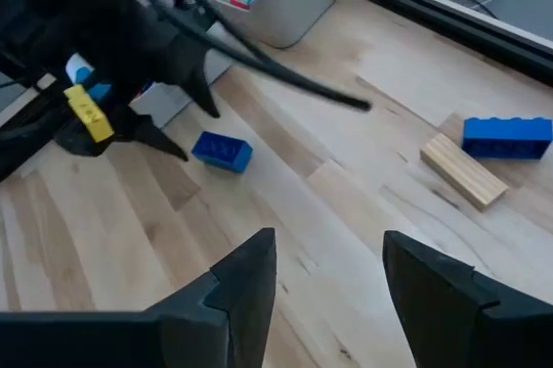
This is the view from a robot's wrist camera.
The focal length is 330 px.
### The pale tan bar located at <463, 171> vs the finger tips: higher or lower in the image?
higher

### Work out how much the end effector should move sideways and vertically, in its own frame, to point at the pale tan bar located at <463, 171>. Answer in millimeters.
right by 130 millimeters, down by 32 millimeters

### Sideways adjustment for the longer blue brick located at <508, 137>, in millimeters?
right by 158 millimeters

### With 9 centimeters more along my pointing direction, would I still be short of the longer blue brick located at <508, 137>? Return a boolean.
true

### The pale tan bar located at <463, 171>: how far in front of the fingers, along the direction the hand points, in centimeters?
17.5 centimeters

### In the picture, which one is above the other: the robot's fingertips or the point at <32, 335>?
the robot's fingertips

